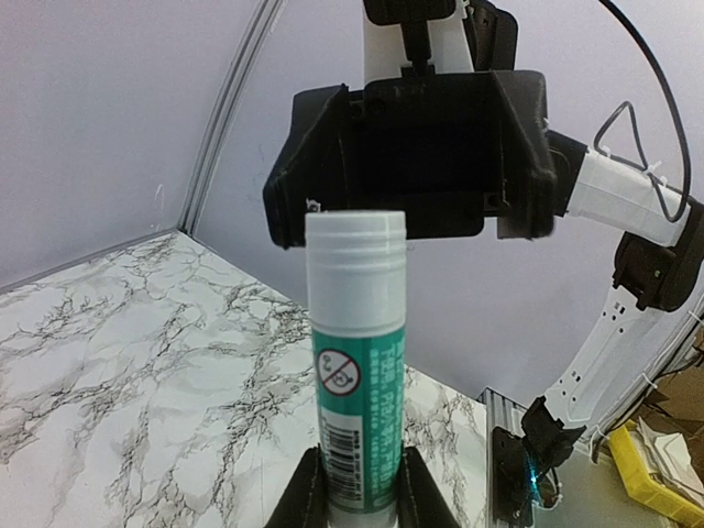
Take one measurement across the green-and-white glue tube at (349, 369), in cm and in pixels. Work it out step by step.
Physical size ~ 1.7 cm
Edges: (316, 369), (403, 369)
Apparent size = 403 - 316 = 87 px
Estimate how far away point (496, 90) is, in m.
0.112
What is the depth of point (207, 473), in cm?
31.7
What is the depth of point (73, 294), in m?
0.419
